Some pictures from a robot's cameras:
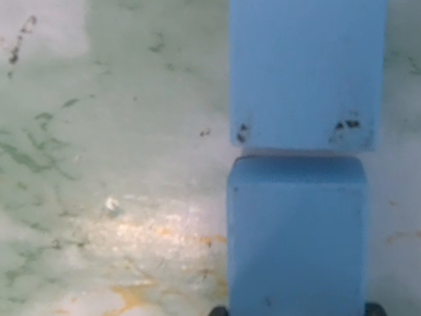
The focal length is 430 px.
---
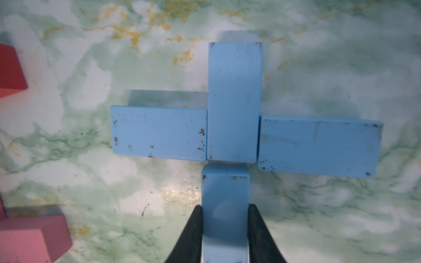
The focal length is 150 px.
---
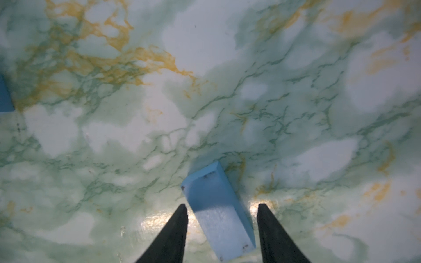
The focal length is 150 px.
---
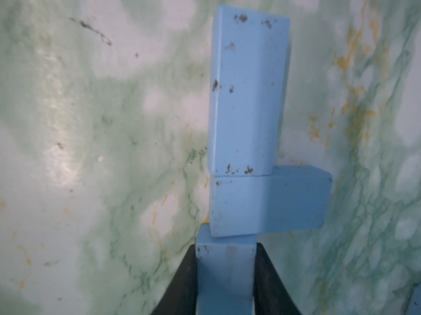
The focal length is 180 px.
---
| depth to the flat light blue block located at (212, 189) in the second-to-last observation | 9.3 cm |
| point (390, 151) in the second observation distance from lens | 8.4 cm |
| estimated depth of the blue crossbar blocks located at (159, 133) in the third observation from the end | 9.4 cm |
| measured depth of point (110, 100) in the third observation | 11.1 cm |
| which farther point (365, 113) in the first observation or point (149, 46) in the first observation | point (149, 46) in the first observation |
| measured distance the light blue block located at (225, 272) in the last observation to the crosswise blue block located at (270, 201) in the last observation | 3.9 cm |
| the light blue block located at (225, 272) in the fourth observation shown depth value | 8.6 cm |
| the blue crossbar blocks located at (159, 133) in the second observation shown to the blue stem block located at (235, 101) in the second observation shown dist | 4.9 cm |
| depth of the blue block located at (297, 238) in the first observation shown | 8.2 cm |
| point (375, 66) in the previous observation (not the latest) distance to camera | 9.2 cm |
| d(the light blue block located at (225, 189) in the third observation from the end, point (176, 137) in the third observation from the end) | 4.1 cm |
